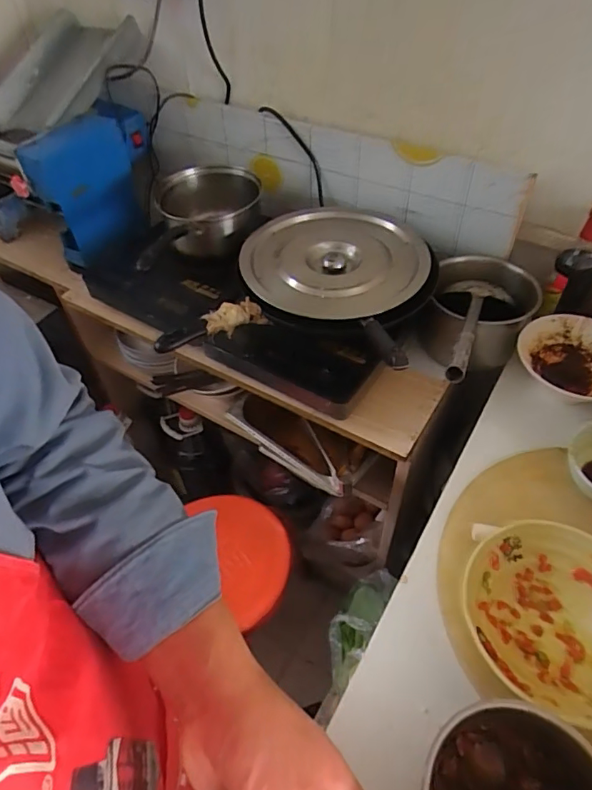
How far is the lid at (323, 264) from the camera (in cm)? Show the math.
Opposite edges: (239, 253), (429, 277)
Real span ≈ 31.1 cm
Apparent span = √((429 - 239)² + (277 - 253)²) = 192 px
Focal length ≈ 510 px
Distance = focal length × real span / apparent span = 510 × 31.1 / 192 = 82.6 cm
